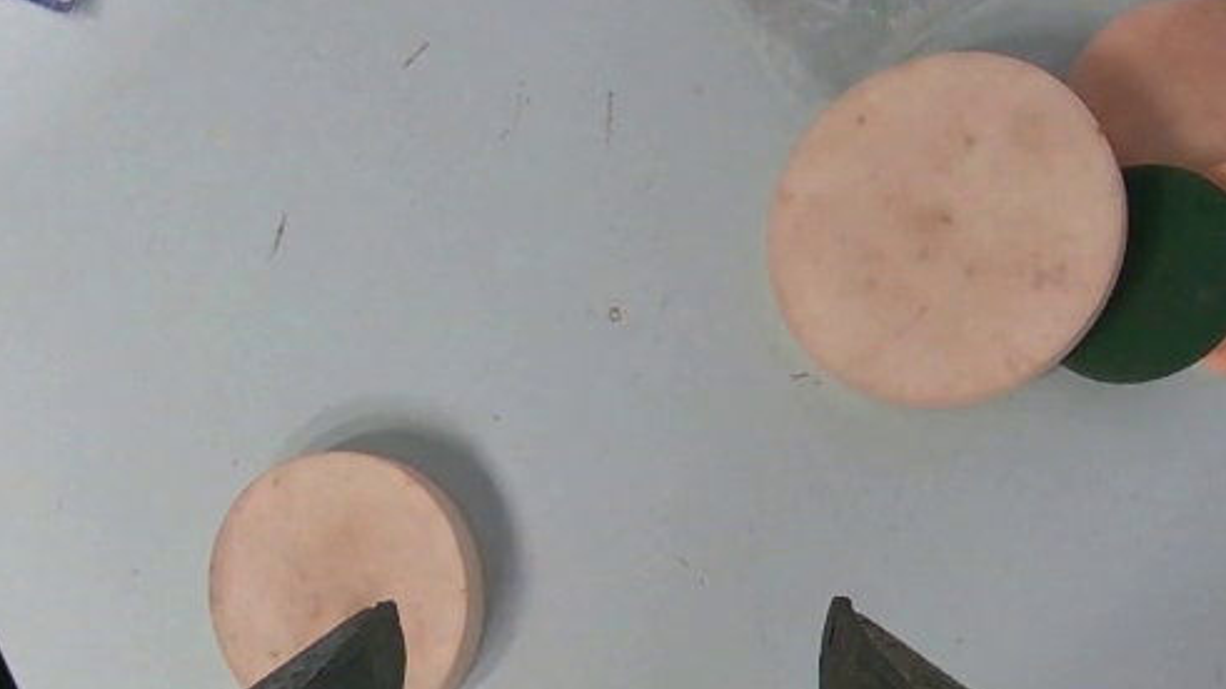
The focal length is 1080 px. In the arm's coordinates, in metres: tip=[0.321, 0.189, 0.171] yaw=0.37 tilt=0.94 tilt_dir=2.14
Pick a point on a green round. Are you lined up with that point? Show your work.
Green round: pixel (1187, 283)
Going straight down, the gripper lands at: (761, 581)
Gap right in the image ≈ 0.104 m
Gap up in the image ≈ 0.072 m
Image right, in the arm's axes = (cos(yaw), sin(yaw)) = (cos(0.37), sin(0.37)) = (0.932, 0.362)
Image up, in the arm's axes = (-sin(yaw), cos(yaw)) = (-0.362, 0.932)
Move = gap right * image right + gap up * image up = 0.104 * (0.932, 0.362) + 0.072 * (-0.362, 0.932) = (0.071, 0.105) m
New position = tip + move = (0.321, 0.189) + (0.071, 0.105) = (0.392, 0.294) m
Length of the move = sqrt(0.071^2 + 0.105^2) = 0.127 m
Lined up (within 0.02 m)? 0.127 >= 0.02, so no
